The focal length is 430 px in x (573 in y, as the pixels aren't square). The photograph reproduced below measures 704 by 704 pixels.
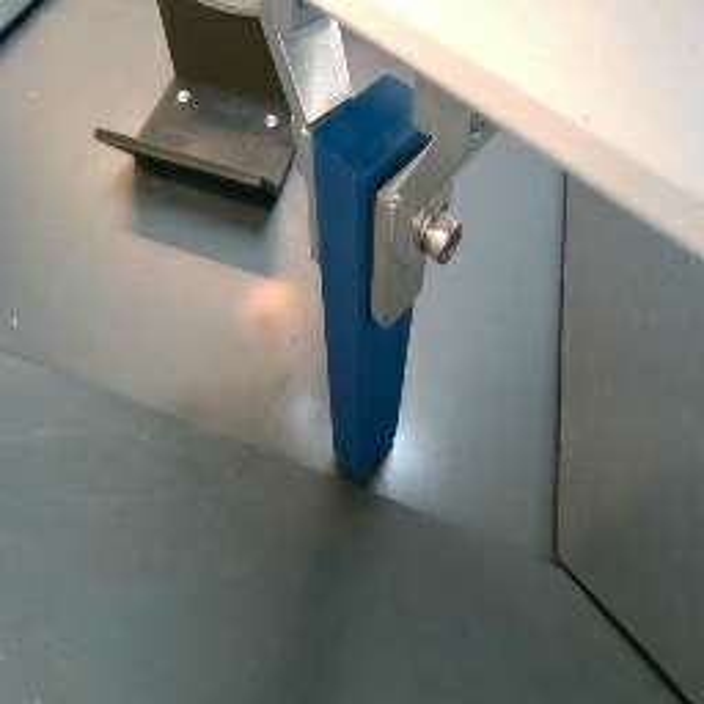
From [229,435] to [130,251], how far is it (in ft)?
0.431

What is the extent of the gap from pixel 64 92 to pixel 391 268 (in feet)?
1.217

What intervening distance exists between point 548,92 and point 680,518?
0.185 m

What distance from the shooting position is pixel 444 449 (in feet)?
0.809

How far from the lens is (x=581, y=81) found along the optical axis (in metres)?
0.063

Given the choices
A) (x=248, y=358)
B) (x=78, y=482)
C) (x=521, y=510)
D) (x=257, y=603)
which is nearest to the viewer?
(x=257, y=603)

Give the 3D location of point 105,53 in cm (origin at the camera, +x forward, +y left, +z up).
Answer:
(38.4, 21.5, 20.3)

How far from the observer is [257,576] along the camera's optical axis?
0.524ft

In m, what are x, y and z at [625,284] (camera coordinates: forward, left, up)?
(0.250, -0.166, 0.030)

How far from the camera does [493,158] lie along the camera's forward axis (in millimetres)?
343

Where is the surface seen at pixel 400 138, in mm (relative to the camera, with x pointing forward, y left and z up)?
(124, -16, 46)

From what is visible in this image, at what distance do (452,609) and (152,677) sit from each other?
0.110m

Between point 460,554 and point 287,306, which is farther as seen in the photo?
point 287,306

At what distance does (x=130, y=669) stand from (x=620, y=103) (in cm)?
14.9

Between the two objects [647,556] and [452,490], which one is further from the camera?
[452,490]

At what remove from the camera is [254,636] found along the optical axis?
13.8cm

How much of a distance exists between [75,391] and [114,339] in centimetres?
4.1

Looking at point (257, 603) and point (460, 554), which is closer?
point (257, 603)

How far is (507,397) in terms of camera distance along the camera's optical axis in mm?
260

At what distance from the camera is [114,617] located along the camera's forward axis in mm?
132

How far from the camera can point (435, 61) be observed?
0.076 meters

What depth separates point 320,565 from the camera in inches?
6.77

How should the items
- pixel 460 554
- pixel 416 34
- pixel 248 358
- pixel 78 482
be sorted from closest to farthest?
pixel 416 34
pixel 78 482
pixel 460 554
pixel 248 358
